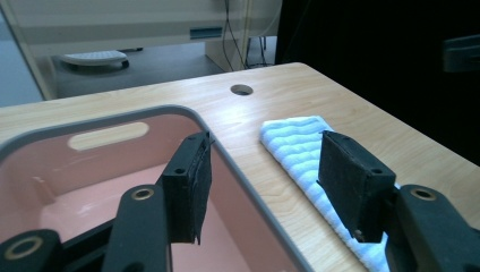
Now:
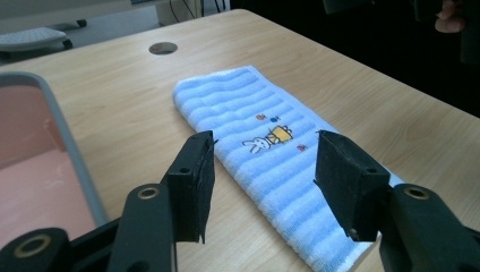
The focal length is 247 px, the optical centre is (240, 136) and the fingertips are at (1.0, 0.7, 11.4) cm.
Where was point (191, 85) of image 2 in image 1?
[276, 126]
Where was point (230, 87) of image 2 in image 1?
[304, 132]
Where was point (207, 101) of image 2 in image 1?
[289, 141]
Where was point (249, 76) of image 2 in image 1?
[318, 124]
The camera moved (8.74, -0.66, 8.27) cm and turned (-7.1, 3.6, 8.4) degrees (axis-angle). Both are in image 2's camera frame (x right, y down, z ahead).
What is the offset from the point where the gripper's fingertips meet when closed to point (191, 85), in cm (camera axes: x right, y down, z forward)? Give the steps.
Match in image 1: (276, 126)
Lens distortion: small
With the camera's turn undone = (276, 126) rotated by (7.1, -3.6, -8.4) degrees = (257, 91)
Disparity in x = 257 - 191 = 66 px
Pixels from centre = 257 - 240 = 17 px
Depth = (focal length * move right - pixels from centre * move ahead) / disparity = (247 * 8.74 - 17 * 8.27) / 66 = (2158.78 - 140.59) / 66 = 2018.19 / 66 = 30.6 cm
Right of the camera = (x - centre x) * depth / focal length = (191 - 240) * 30.6 / 247 = -6.1 cm
Down from the camera = (y - centre y) * depth / focal length = (85 - 136) * 30.6 / 247 = -6.3 cm
Offset = (right, down, depth) - fingertips = (-6.1, -6.3, 30.6) - (1.0, 0.7, 11.4) = (-7.1, -7.0, 19.2) cm
Is that point where the fingertips would close? no
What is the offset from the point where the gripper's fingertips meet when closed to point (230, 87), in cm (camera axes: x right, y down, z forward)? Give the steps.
Match in image 1: (304, 132)
Lens distortion: small
With the camera's turn undone = (304, 132) rotated by (7.1, -3.6, -8.4) degrees = (285, 93)
Disparity in x = 285 - 230 = 55 px
Pixels from centre = 285 - 240 = 45 px
Depth = (focal length * move right - pixels from centre * move ahead) / disparity = (247 * 8.74 - 45 * 8.27) / 55 = (2158.78 - 372.15) / 55 = 1786.63 / 55 = 32.5 cm
Right of the camera = (x - centre x) * depth / focal length = (230 - 240) * 32.5 / 247 = -1.3 cm
Down from the camera = (y - centre y) * depth / focal length = (87 - 136) * 32.5 / 247 = -6.4 cm
Offset = (right, down, depth) - fingertips = (-1.3, -6.4, 32.5) - (1.0, 0.7, 11.4) = (-2.3, -7.1, 21.1) cm
Is that point where the fingertips would close? no
